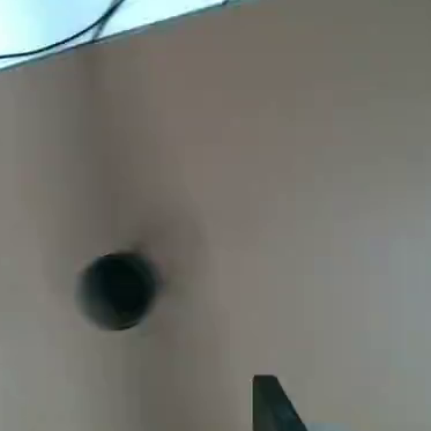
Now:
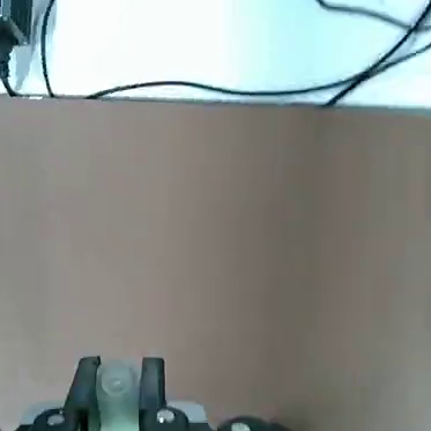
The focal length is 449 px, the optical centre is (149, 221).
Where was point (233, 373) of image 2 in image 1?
[90, 233]
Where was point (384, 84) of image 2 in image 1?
[121, 15]
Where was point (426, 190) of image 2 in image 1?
[165, 76]
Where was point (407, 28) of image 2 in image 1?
out of view
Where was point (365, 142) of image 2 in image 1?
[121, 58]
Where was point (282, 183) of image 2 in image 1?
[79, 103]
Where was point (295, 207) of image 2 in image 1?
[92, 116]
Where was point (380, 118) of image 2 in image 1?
[125, 39]
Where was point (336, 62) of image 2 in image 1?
[88, 10]
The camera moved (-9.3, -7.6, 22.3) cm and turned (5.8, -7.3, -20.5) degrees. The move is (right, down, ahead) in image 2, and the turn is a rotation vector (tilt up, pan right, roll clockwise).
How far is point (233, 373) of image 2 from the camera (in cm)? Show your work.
Match in image 1: (90, 233)
Lens distortion: small
Without the rotation = (90, 233) rotated by (-5.8, 7.3, 20.5) degrees = (138, 266)
Shift in y = 266 - 373 = -107 px
Pixels from centre = 266 - 221 = 45 px
Depth = (focal length * move down - pixels from centre * move ahead) / shift = (449 * (-7.6) - 45 * 22.3) / (-107) = (-3412.4 - 1003.5) / (-107) = -4415.9 / (-107) = 41.3 cm
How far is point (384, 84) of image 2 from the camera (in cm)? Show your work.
Match in image 1: (121, 15)
Lens distortion: small
Without the rotation = (121, 15) rotated by (-5.8, 7.3, 20.5) degrees = (241, 78)
Shift in x = 241 - 384 = -143 px
Pixels from centre = 241 - 149 = 92 px
Depth = (focal length * move right - pixels from centre * move ahead) / shift = (449 * (-9.3) - 92 * 22.3) / (-143) = (-4175.7 - 2051.6) / (-143) = -6227.3 / (-143) = 43.5 cm
